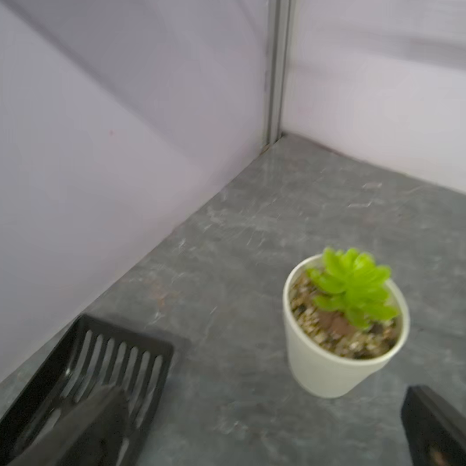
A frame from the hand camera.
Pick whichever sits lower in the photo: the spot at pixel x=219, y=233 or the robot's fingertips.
The robot's fingertips.
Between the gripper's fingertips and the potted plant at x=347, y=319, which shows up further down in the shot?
The gripper's fingertips.
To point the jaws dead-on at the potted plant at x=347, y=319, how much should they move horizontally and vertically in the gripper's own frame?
Right by 0.061 meters, then down by 0.053 meters.
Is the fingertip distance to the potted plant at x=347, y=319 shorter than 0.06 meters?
No.
